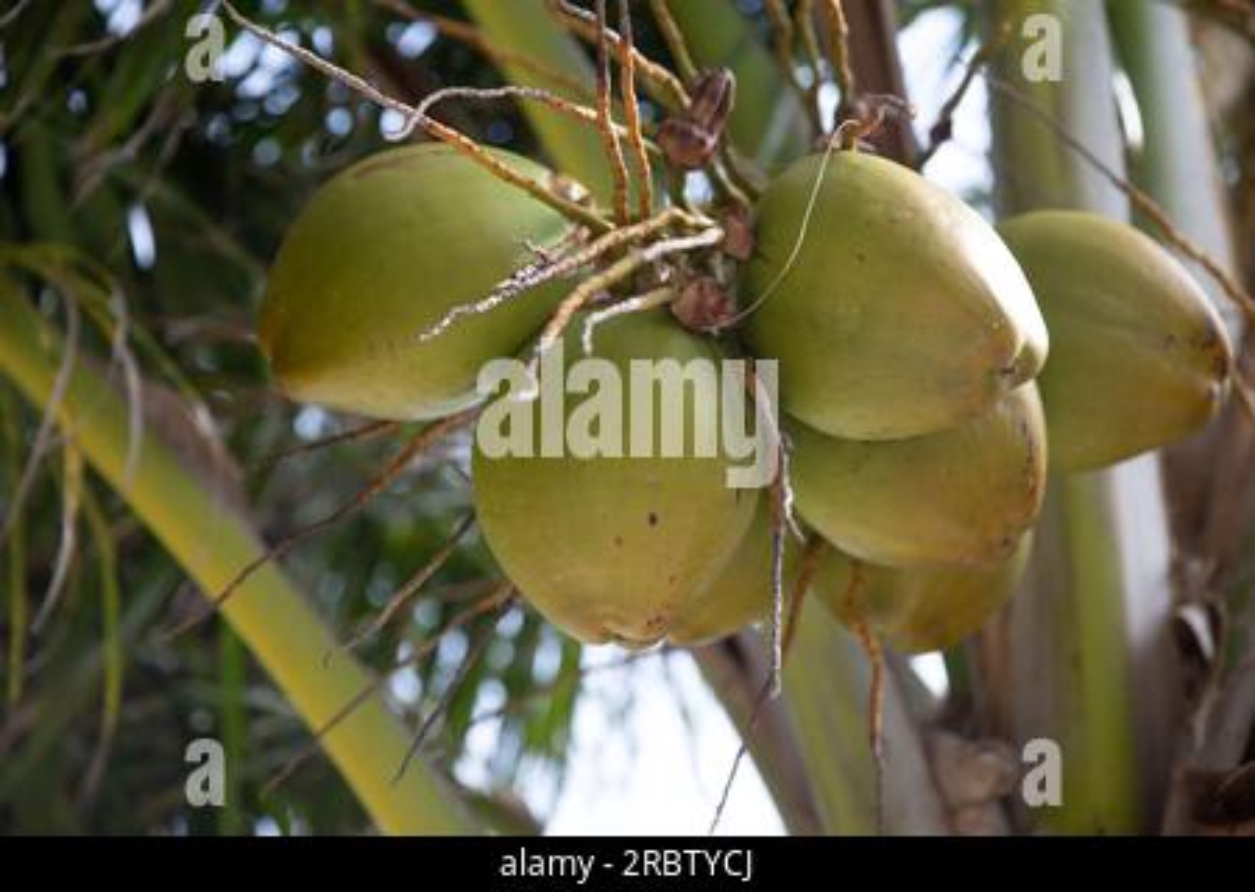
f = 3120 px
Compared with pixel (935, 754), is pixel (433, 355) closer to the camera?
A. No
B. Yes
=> B
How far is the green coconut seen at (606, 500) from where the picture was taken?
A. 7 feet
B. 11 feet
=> A
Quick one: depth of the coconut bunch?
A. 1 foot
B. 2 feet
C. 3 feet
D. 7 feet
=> D
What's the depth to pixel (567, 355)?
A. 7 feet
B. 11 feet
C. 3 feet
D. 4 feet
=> A
